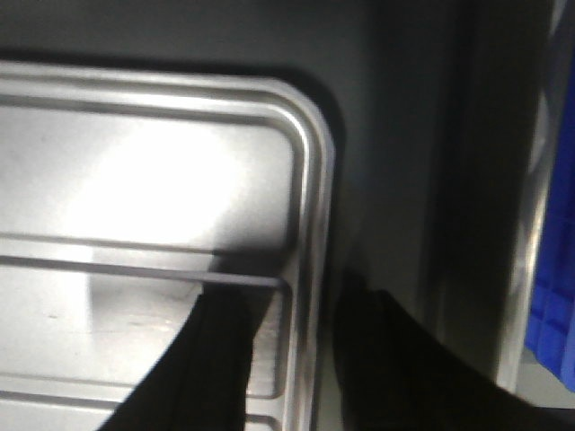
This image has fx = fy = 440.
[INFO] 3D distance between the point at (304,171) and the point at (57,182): 6 cm
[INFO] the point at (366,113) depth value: 11 cm
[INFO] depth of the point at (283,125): 11 cm
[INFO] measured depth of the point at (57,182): 11 cm
